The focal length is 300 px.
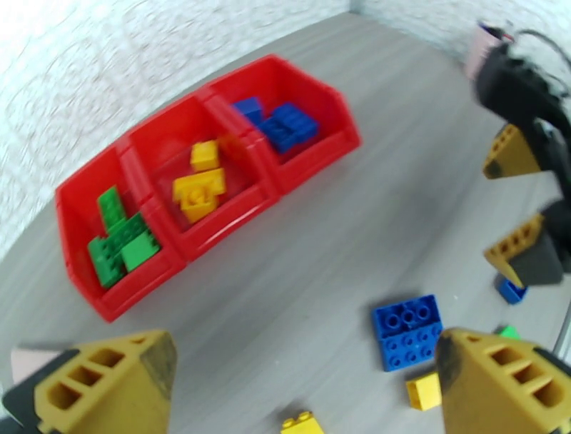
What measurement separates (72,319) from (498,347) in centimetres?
42.0

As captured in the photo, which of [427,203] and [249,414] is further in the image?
[427,203]

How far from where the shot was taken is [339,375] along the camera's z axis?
0.247 metres

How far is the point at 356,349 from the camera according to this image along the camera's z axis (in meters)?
0.259

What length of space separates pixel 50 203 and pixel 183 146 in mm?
282

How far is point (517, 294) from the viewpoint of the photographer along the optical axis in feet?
0.833

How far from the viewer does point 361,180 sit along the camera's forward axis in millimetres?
358

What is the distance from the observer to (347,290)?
0.291 meters

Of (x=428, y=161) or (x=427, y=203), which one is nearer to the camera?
(x=427, y=203)

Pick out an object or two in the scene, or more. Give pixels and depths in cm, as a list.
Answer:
- red tray (228, 229): 29.7 cm

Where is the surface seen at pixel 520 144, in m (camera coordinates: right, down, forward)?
(0.199, -0.057, 0.203)

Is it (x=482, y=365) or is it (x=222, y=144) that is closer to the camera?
(x=482, y=365)

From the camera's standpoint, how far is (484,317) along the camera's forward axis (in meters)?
0.261

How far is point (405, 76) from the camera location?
47.4 cm

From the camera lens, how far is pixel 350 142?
1.135ft

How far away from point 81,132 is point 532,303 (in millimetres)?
712

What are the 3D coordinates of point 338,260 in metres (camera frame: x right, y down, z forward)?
(0.042, 0.053, 0.308)

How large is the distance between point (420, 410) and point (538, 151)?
0.255 meters
